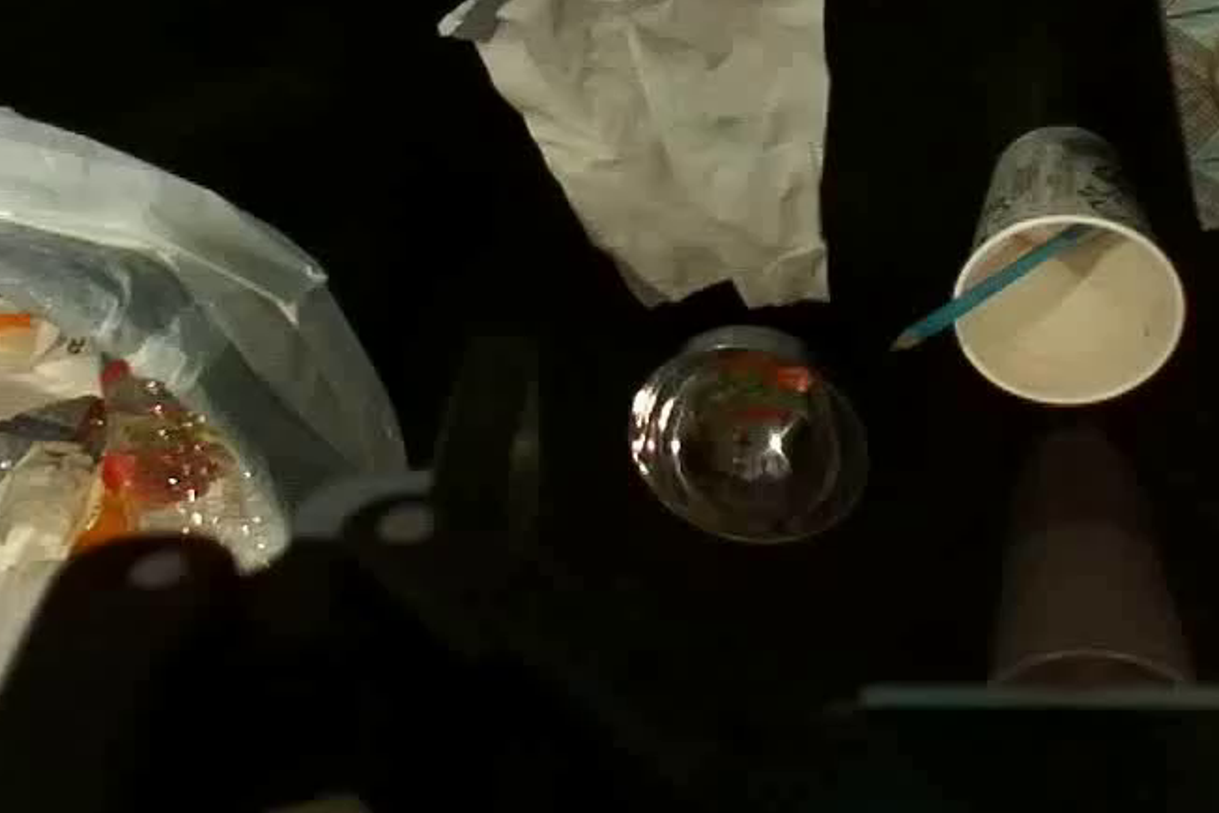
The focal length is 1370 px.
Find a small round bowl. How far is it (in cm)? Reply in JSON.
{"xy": [720, 468], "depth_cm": 71.1}
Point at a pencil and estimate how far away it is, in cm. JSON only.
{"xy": [997, 285], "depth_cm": 55.2}
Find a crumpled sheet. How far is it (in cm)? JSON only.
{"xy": [690, 116], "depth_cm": 64.8}
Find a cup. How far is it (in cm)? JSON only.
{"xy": [1053, 174], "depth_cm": 56.9}
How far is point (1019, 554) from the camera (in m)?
0.642
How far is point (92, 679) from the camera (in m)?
0.095
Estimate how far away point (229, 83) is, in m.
0.714
